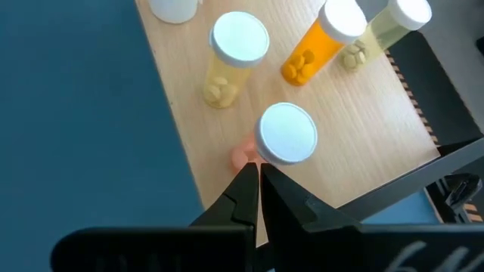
(1) What's the camera's distance to the white cap? A rough figure will do.
Solution: 4in.
(2) More than 1.9in wide: is that true of the white cap?
Solution: No.
